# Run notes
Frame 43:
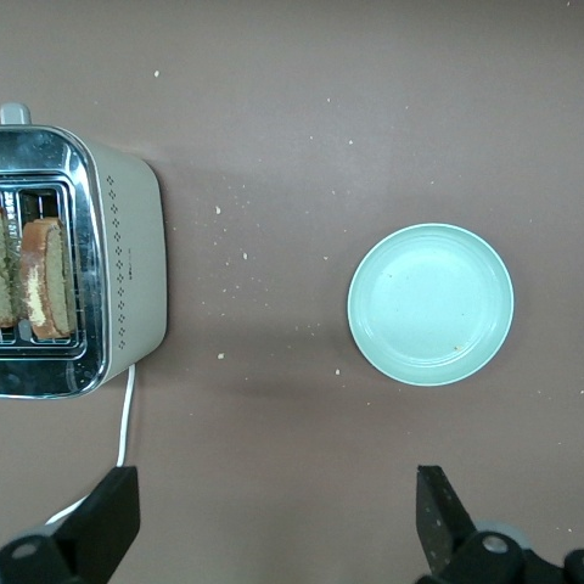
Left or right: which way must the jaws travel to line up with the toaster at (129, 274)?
left
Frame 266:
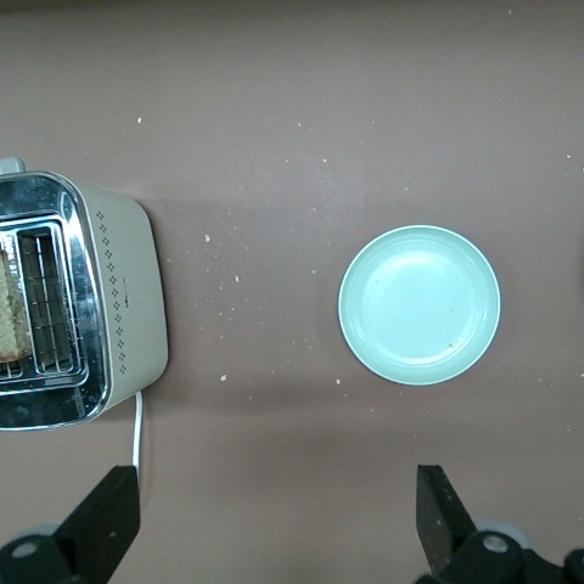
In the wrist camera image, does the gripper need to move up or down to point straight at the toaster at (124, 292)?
up
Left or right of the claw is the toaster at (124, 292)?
left
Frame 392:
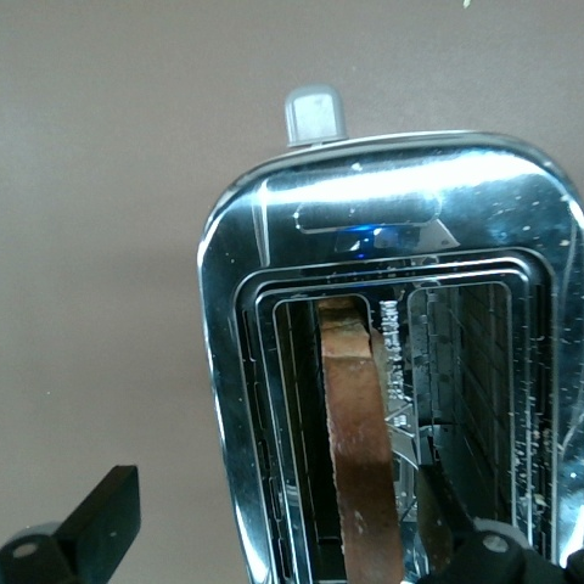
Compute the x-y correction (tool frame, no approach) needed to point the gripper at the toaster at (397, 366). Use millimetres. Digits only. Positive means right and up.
(+44, +34)
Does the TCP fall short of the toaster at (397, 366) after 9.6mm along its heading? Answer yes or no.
Yes.
